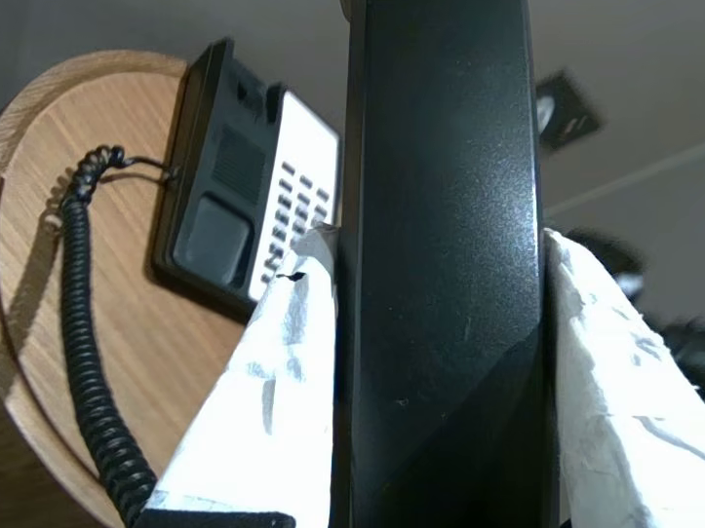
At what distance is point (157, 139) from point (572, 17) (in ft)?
1.51

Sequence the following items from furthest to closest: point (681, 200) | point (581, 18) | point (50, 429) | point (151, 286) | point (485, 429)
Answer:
1. point (681, 200)
2. point (581, 18)
3. point (151, 286)
4. point (50, 429)
5. point (485, 429)

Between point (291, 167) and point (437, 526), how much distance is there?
46.3 cm

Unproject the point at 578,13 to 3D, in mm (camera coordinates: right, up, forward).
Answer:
(241, 266, 671)

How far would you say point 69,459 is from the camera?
0.35 meters

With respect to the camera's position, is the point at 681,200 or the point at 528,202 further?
the point at 681,200

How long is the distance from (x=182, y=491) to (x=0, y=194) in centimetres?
36.4

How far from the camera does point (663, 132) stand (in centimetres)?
90.3

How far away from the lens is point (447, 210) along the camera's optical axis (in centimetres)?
10.3

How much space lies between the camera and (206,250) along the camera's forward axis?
0.45 meters

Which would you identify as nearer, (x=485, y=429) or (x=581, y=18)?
(x=485, y=429)

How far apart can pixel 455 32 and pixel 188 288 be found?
0.38m

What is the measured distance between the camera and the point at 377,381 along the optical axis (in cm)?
9.5

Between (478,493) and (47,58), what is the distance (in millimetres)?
643

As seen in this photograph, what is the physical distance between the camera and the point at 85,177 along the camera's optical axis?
41.1cm

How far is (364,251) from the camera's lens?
0.331ft

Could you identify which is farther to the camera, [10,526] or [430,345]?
[10,526]

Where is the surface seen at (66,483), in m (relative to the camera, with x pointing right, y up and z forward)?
(-0.149, -0.116, 0.339)

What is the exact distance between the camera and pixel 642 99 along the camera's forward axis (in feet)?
2.71

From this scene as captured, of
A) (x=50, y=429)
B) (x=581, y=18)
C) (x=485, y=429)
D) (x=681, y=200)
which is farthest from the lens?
(x=681, y=200)

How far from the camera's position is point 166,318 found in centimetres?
43.9

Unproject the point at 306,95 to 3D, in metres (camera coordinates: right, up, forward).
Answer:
(-0.049, 0.190, 0.730)

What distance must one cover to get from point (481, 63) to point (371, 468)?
70mm
